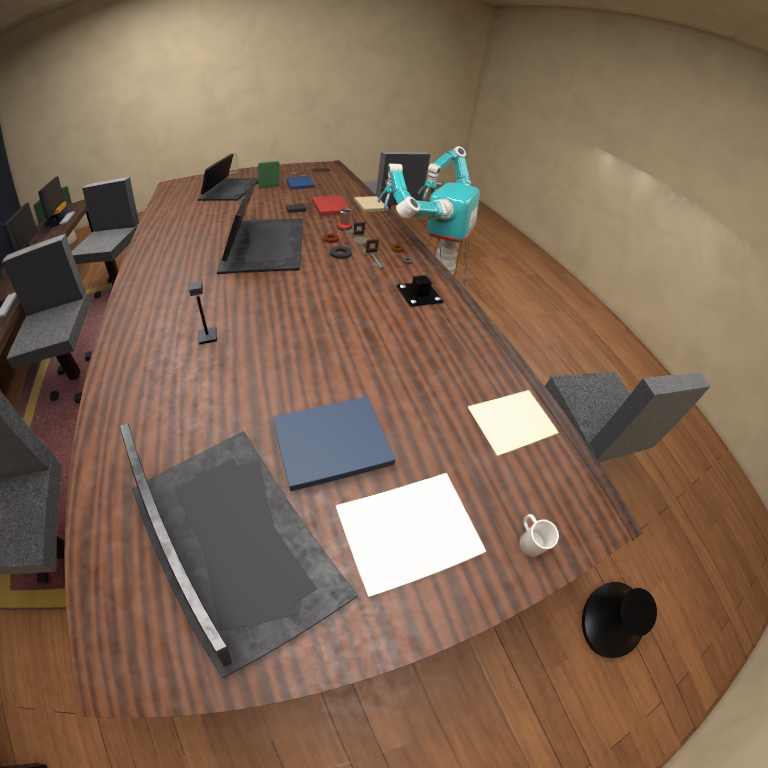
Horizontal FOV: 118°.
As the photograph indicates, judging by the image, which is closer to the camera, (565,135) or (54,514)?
(54,514)

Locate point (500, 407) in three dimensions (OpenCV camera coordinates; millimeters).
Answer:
(435, 88, 1347)

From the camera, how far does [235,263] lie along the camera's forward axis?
1788mm

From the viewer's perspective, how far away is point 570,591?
1.571 meters

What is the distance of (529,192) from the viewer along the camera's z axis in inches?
164.22

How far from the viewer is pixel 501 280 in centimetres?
350.2

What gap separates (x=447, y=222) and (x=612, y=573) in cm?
227.8

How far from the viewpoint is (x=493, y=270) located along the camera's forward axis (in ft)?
11.877

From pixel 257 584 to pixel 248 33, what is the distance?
17.249ft

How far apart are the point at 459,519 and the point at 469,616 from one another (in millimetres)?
291

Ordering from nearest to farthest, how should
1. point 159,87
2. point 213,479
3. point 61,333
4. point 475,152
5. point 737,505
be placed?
point 213,479
point 61,333
point 737,505
point 159,87
point 475,152

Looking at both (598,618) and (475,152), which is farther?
(475,152)

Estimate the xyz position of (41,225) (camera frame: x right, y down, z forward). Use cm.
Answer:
(-349.1, -161.5, 240.9)

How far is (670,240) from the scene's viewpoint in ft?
8.473

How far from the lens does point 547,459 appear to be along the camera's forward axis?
121.5 cm

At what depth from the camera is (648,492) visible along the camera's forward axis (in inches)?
79.19

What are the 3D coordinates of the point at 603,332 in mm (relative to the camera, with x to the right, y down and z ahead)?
(2132, -500, 3173)

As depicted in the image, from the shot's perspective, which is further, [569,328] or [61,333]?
[569,328]

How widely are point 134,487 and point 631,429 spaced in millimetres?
1874

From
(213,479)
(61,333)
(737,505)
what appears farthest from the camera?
(737,505)

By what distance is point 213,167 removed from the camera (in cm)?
232.6

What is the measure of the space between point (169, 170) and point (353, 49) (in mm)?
2866

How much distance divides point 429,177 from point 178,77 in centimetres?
364.1
